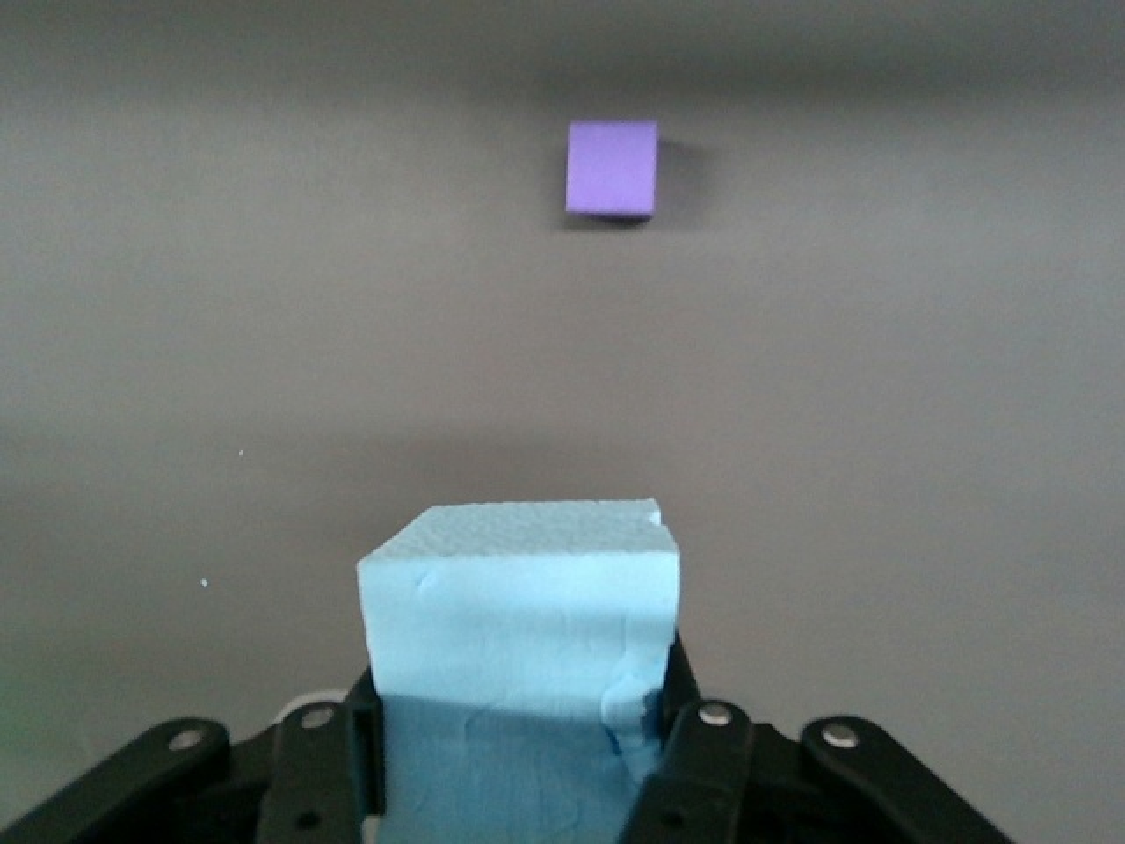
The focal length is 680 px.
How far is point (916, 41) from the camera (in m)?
0.488
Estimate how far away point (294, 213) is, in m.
0.587
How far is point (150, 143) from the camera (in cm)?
59.2
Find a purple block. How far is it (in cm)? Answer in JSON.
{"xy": [610, 157], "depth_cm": 48.2}
